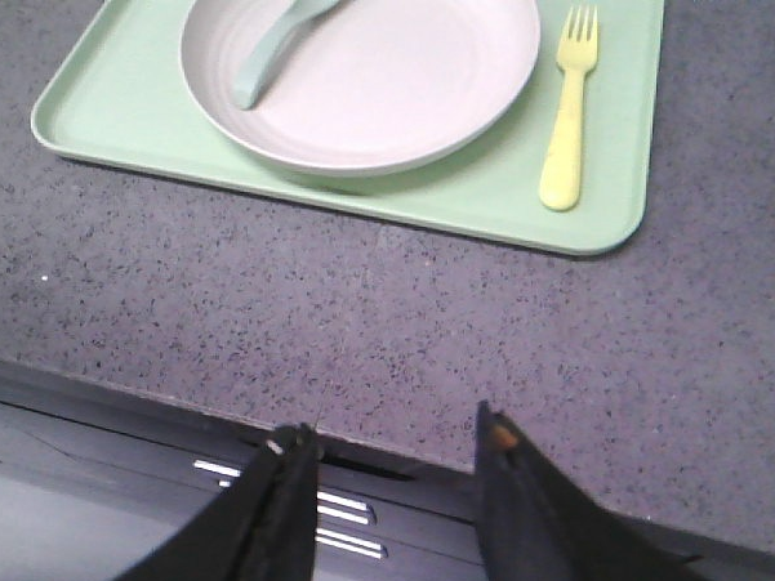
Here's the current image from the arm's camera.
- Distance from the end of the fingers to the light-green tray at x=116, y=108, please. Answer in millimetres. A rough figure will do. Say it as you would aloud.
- three hundred eighty-one millimetres
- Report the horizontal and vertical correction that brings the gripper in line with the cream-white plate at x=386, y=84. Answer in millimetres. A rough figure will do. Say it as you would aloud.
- left by two millimetres / up by fifty-three millimetres
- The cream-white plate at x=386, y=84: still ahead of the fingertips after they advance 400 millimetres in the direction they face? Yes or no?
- no
